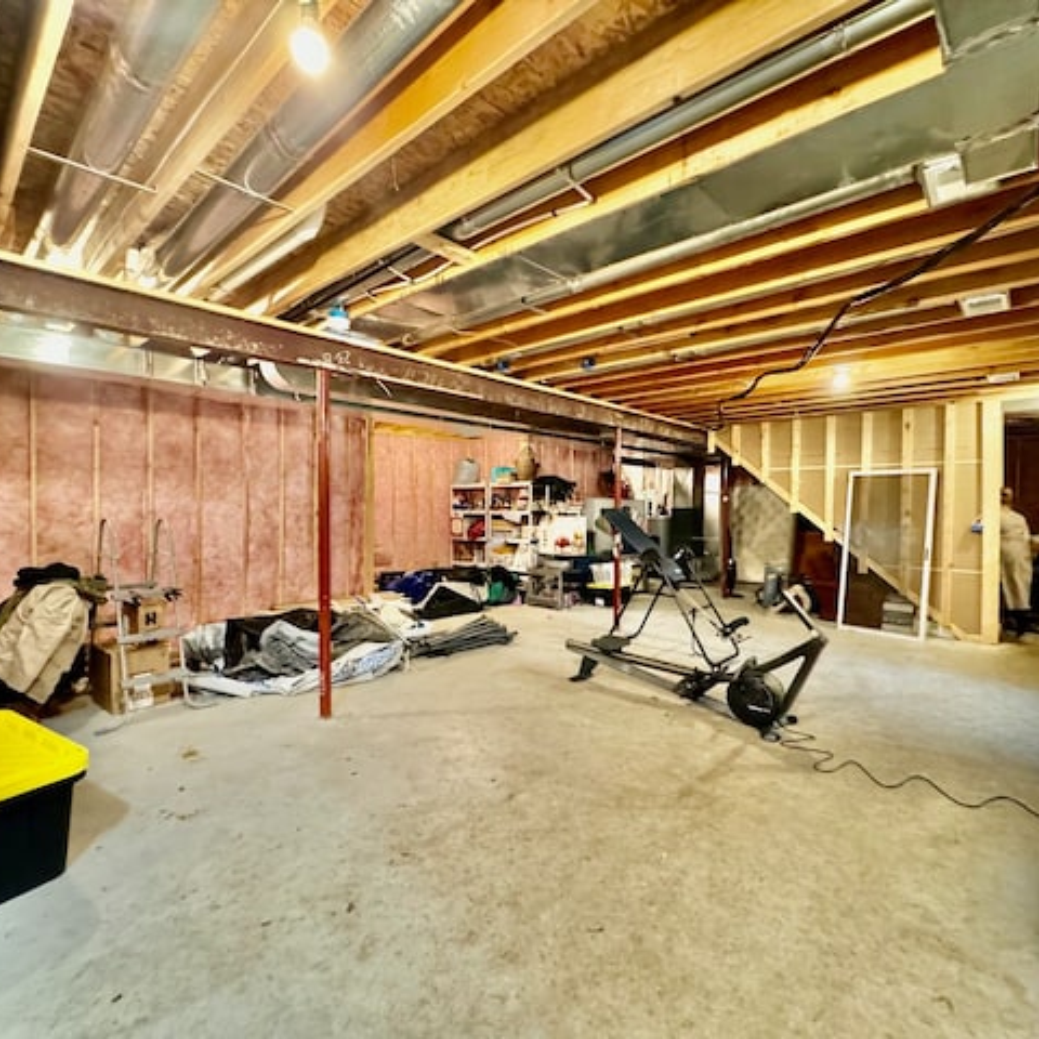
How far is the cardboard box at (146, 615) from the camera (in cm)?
369.1
